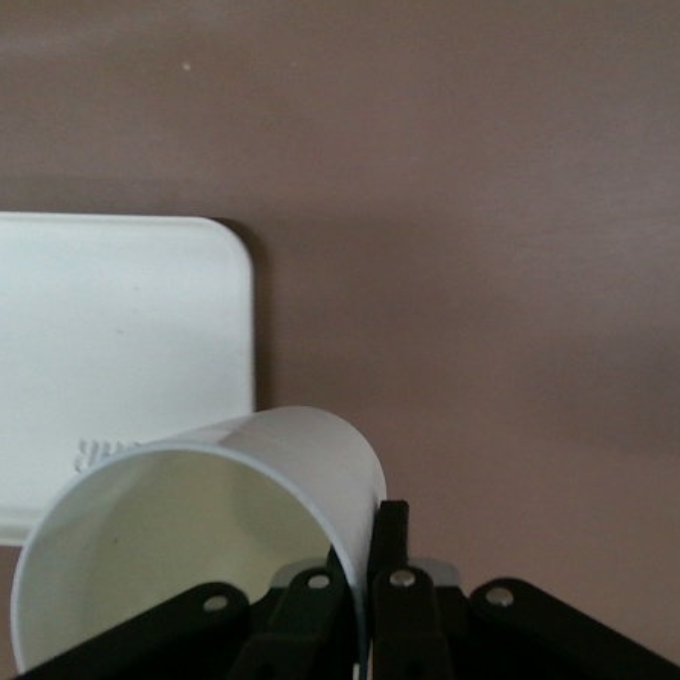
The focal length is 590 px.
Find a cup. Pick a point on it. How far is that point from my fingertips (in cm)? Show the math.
Where the fingertips would meet: pixel (374, 531), depth ≈ 16.4 cm
Cup: pixel (231, 501), depth ≈ 20.7 cm
Forward = object depth − fingertip depth = 20.7 − 16.4 = 4.3 cm
Right of the fingertips ≈ -5.3 cm
Down from the fingertips ≈ 0.5 cm
Total distance = √(forward² + right² + down²) = √(4.3² + (-5.3)² + 0.5²) = 6.8 cm
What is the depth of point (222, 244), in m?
0.354
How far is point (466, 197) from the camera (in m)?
0.345
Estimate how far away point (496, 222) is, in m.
0.346
